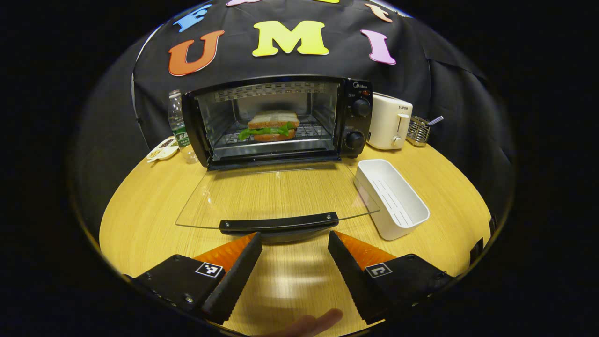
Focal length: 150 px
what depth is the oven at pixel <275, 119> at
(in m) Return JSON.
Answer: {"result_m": 0.270}
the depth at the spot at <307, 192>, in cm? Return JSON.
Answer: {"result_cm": 23.5}
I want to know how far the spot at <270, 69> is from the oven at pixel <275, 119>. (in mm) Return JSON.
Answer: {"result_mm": 433}
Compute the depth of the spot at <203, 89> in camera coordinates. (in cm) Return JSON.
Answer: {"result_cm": 16.6}
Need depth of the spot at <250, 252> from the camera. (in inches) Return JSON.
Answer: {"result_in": 4.1}
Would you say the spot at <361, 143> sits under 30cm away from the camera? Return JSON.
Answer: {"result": true}
